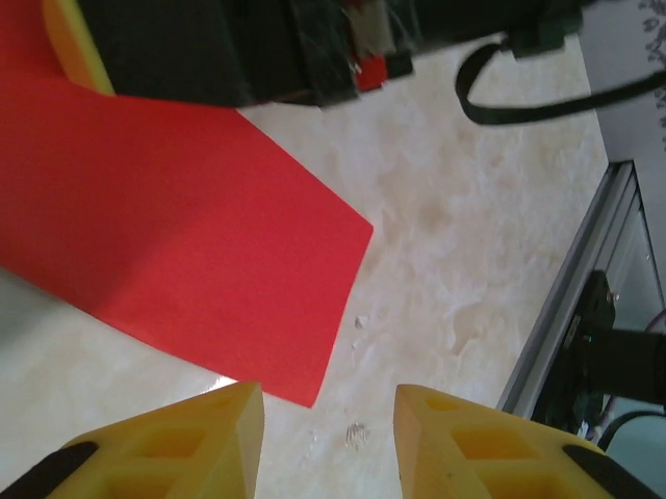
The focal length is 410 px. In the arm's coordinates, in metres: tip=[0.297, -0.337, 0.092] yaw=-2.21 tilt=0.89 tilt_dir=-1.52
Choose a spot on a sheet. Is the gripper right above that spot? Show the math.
Sheet: at (177, 239)
Where the gripper would land: (184, 354)
Error right in the image ~ -0.005 m
Error up in the image ~ 0.042 m
Image right, in the arm's axes = (cos(yaw), sin(yaw)) = (cos(-2.21), sin(-2.21)) = (-0.597, -0.803)
Image up, in the arm's axes = (-sin(yaw), cos(yaw)) = (0.803, -0.597)
Move = error right * image right + error up * image up = -0.005 * (-0.597, -0.803) + 0.042 * (0.803, -0.597) = (0.037, -0.021) m
Target = tip + move = (0.297, -0.337) + (0.037, -0.021) = (0.334, -0.358) m
Length of the move = sqrt(0.037**2 + (-0.021)**2) = 0.043 m
Lined up (within 0.02 m)? 0.043 >= 0.02, so no
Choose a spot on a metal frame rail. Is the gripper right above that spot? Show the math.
Metal frame rail: at (567, 301)
Where the gripper would land: (184, 354)
Error right in the image ~ 0.363 m
Error up in the image ~ 0.008 m
Image right, in the arm's axes = (cos(yaw), sin(yaw)) = (cos(-2.21), sin(-2.21)) = (-0.597, -0.803)
Image up, in the arm's axes = (-sin(yaw), cos(yaw)) = (0.803, -0.597)
Move = error right * image right + error up * image up = 0.363 * (-0.597, -0.803) + 0.008 * (0.803, -0.597) = (-0.210, -0.296) m
Target = tip + move = (0.297, -0.337) + (-0.210, -0.296) = (0.087, -0.633) m
Length of the move = sqrt((-0.210)**2 + (-0.296)**2) = 0.363 m
Lined up (within 0.02 m)? 0.363 >= 0.02, so no
